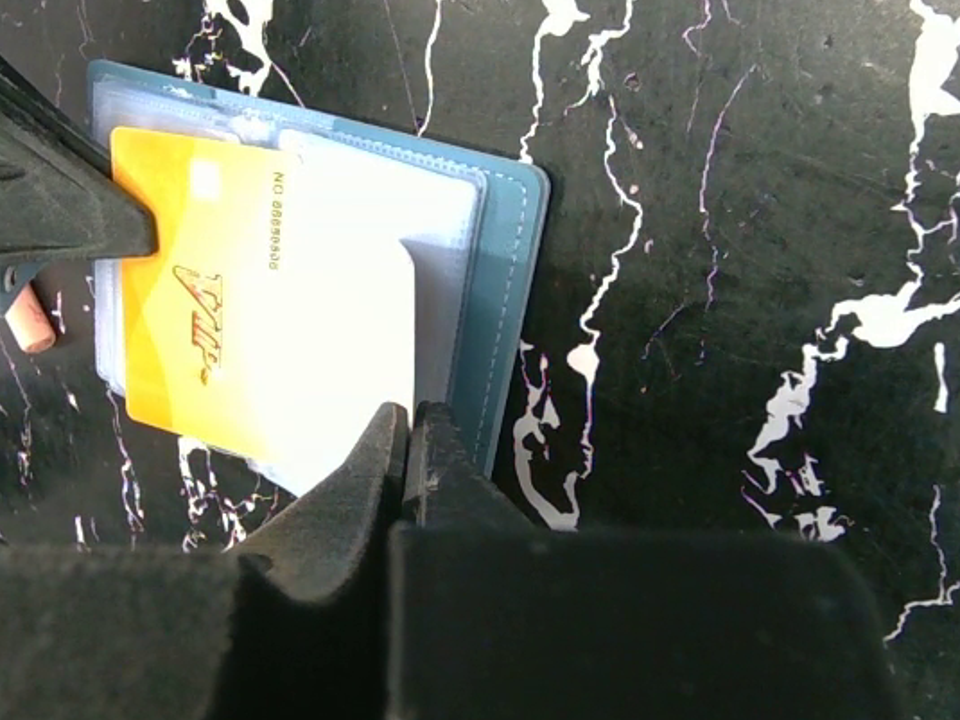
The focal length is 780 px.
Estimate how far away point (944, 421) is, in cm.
12.5
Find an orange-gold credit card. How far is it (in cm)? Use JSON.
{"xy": [270, 297], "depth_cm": 19.6}
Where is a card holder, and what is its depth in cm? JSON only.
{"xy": [142, 99], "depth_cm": 22.4}
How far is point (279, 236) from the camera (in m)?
0.191
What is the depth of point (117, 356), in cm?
24.5
